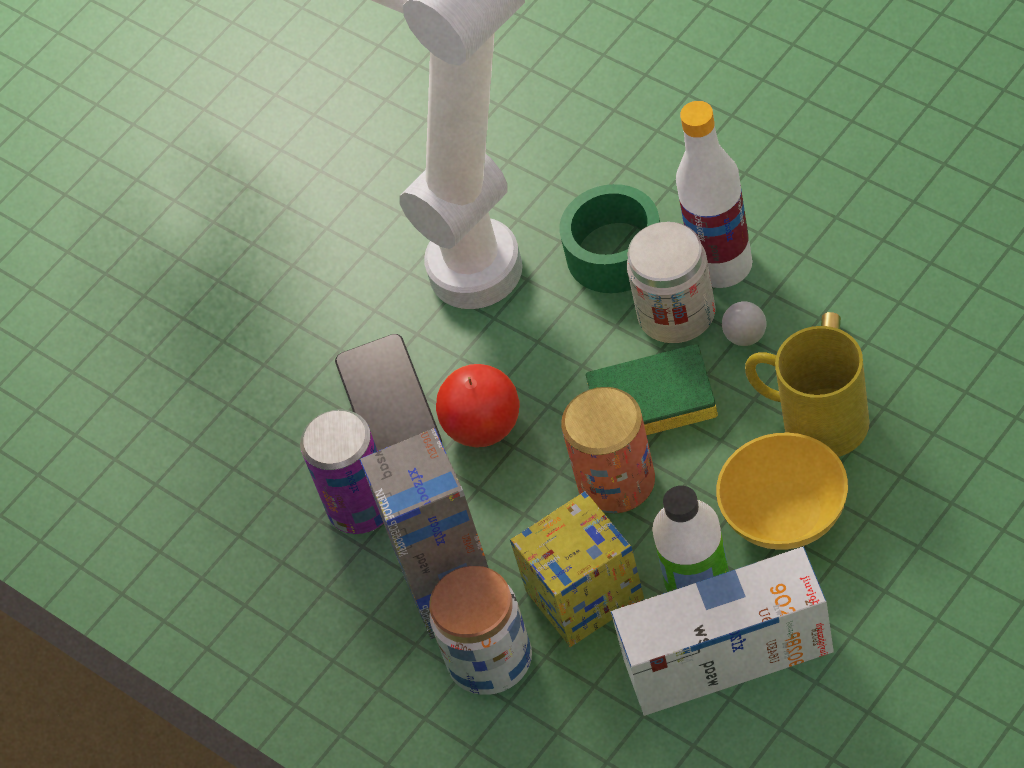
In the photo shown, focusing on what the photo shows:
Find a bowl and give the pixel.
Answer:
(782,490)

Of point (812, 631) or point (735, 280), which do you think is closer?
point (812, 631)

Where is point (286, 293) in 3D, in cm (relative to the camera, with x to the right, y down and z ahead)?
(-22.8, -9.2, 284.9)

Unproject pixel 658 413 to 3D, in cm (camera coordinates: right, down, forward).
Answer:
(13.8, 2.8, 266.1)

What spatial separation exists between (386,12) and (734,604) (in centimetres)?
90.1

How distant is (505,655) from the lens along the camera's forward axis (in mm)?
2499

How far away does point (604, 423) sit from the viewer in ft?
8.405

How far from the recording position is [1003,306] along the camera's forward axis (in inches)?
106.18

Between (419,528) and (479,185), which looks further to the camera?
(479,185)

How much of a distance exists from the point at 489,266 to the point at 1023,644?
2.152ft

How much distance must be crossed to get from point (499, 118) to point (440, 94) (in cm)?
43.1

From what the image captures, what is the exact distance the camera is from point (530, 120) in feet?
9.600

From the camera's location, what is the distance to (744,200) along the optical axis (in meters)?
2.821

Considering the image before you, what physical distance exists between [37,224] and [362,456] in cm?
57.3

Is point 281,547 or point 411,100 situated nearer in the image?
point 281,547

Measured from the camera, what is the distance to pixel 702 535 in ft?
8.107

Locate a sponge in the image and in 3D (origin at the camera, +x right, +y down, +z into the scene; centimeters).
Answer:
(663, 387), at (14.4, 0.3, 267.7)

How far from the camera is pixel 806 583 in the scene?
8.052ft

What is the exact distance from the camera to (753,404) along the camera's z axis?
2.680 m
